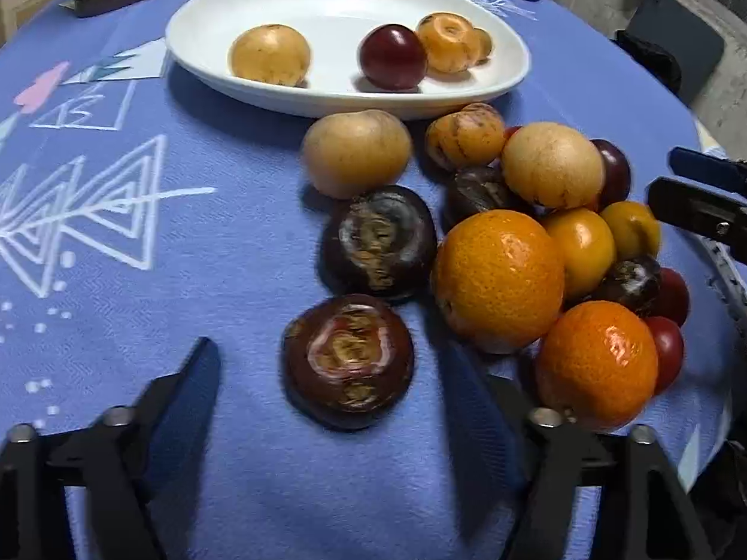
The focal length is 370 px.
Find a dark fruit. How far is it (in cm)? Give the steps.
Position in the image: (348, 351)
Edge pixels: (296, 405), (395, 314)
Span in pixels = sqrt((395 - 296)^2 + (405 - 314)^2) = 134 px
Actual span ≈ 4.1 cm
Depth = focal length * actual span / span in pixels = 370 * 4.1 / 134 = 11.3 cm
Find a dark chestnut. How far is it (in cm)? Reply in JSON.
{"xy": [380, 240], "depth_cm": 12.8}
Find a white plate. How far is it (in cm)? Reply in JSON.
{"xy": [334, 8], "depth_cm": 28.7}
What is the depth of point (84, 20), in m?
0.336
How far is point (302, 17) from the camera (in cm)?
27.3
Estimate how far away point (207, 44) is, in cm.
22.1
